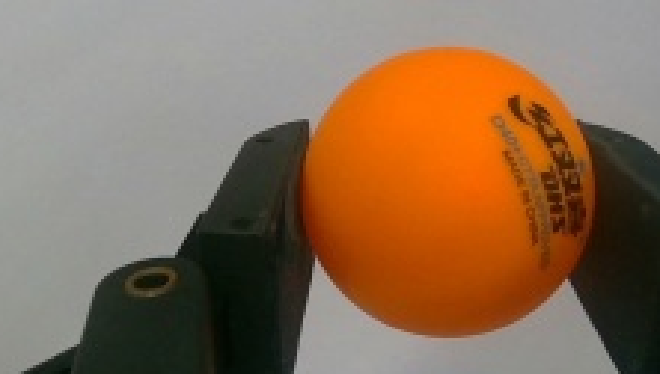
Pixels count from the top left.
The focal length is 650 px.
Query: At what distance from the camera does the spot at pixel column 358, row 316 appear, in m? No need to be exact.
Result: It's 0.25 metres away.
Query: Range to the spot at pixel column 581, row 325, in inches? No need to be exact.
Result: About 10 inches from the camera.
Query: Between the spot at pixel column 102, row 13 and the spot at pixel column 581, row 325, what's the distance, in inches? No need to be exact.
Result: Around 10 inches.
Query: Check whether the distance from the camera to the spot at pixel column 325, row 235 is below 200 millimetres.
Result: yep
